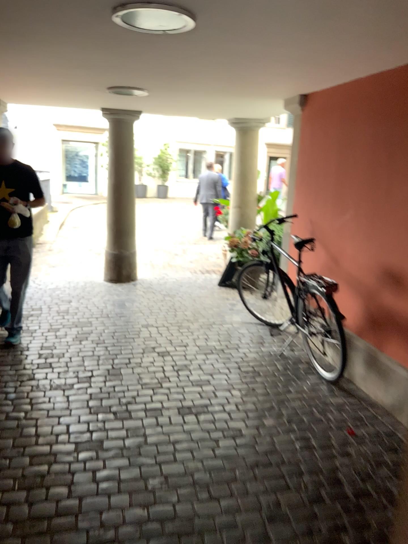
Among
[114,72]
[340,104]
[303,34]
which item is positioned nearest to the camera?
[303,34]

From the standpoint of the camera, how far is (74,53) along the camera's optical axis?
2.76 metres

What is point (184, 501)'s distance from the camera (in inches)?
79.6

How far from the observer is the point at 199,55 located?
2.63 metres

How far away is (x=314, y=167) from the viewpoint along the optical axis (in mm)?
3965

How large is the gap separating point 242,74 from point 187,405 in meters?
2.24

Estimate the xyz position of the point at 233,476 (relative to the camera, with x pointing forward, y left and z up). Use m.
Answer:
(2.21, -0.15, -1.02)

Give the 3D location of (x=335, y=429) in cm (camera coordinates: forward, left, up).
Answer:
(269, -78, -96)

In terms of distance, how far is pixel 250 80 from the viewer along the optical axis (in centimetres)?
337

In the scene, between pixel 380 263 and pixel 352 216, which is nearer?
pixel 380 263

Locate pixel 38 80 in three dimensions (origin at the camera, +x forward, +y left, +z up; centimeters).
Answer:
(387, 140, 157)

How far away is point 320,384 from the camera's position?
327 centimetres

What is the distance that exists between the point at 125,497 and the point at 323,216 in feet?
8.80

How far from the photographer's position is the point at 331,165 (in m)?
3.68

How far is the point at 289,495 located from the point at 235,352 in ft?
5.60

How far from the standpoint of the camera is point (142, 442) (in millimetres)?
2455

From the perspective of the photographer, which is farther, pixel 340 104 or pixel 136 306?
pixel 136 306

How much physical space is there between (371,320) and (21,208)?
2.74 metres

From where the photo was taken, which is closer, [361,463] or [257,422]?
[361,463]

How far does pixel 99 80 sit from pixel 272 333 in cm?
270

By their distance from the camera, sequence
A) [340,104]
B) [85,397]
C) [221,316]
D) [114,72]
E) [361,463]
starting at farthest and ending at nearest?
[221,316], [340,104], [114,72], [85,397], [361,463]

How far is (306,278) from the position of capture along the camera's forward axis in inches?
141

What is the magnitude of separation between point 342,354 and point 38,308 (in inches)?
121
